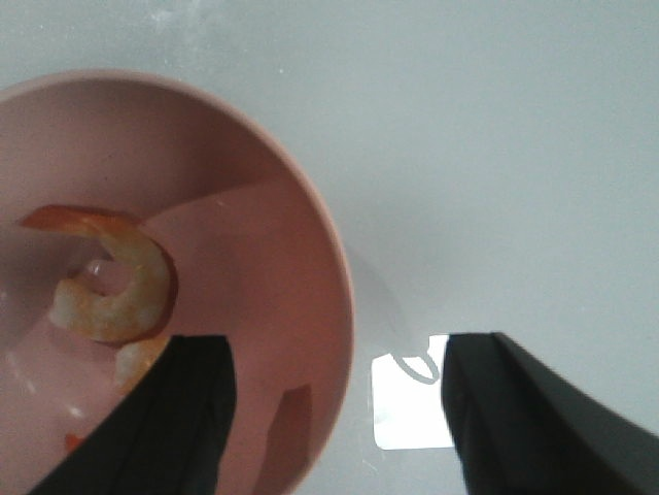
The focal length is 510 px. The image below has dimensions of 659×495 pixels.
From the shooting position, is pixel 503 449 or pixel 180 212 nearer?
pixel 503 449

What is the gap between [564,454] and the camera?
0.233ft

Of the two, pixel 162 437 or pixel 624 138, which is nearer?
pixel 162 437

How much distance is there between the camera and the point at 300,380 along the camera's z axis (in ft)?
0.52

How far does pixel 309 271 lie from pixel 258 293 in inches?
1.38

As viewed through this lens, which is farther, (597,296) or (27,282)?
(597,296)

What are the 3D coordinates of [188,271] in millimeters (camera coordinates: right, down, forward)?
(-52, 14, 191)

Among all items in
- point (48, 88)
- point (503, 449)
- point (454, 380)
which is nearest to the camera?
point (503, 449)

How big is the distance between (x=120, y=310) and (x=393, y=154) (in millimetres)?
118

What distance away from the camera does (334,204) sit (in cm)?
20.1

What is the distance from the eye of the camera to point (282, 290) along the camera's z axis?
17.9cm

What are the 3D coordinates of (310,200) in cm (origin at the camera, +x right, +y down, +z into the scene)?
(-0.4, -1.0, 14.3)

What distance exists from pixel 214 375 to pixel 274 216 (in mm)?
86

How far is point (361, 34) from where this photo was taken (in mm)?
200

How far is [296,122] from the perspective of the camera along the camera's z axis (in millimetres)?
200

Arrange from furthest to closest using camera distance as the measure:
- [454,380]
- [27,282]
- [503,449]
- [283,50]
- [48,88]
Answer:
[283,50] → [27,282] → [48,88] → [454,380] → [503,449]

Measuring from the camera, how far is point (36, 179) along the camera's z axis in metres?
0.17

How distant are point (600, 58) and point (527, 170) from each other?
52 mm

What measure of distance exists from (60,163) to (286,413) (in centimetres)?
10.8

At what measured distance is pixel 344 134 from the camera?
20.1 cm

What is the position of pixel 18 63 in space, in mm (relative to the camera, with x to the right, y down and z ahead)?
(-121, -68, 201)

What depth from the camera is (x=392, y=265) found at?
20.1 centimetres

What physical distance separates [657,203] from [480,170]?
7.0 centimetres
